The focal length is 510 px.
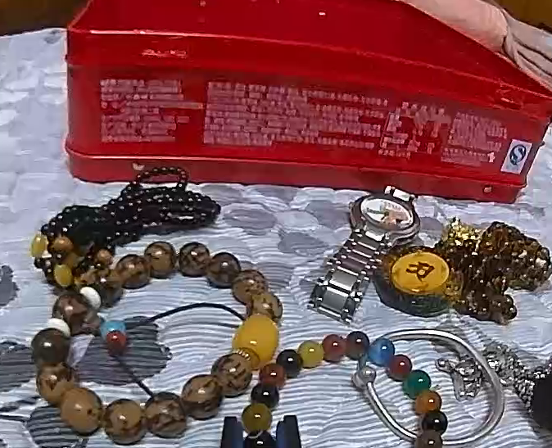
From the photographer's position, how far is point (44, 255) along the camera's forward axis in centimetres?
14.8

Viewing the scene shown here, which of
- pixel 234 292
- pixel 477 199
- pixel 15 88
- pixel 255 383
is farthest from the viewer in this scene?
pixel 15 88

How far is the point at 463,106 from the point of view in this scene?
0.226m

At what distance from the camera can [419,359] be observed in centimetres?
15.5

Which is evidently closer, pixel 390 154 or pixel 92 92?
pixel 92 92

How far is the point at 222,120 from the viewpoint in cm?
20.9

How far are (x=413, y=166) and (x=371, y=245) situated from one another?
2.56 inches

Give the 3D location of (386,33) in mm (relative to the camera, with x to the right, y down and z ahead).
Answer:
(98, -173, 421)

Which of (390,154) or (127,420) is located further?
(390,154)

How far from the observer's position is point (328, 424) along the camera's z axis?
12.9cm

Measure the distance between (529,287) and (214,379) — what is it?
0.487 ft

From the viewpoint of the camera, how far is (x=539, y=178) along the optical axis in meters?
0.308

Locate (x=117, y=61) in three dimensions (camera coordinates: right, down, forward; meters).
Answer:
(-0.061, -0.066, 0.184)

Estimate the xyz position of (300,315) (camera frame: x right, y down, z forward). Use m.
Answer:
(0.008, 0.030, 0.164)

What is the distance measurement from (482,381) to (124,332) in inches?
4.59

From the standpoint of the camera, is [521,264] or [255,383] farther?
[521,264]

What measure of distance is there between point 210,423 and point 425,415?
2.44 inches

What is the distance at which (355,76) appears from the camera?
0.682 ft

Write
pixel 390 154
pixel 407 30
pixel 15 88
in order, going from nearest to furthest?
pixel 390 154, pixel 15 88, pixel 407 30

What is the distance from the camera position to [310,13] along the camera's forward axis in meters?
0.403

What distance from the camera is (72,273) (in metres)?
0.149

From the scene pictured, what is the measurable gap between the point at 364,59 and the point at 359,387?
13.4cm

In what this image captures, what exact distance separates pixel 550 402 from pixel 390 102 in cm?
14.2
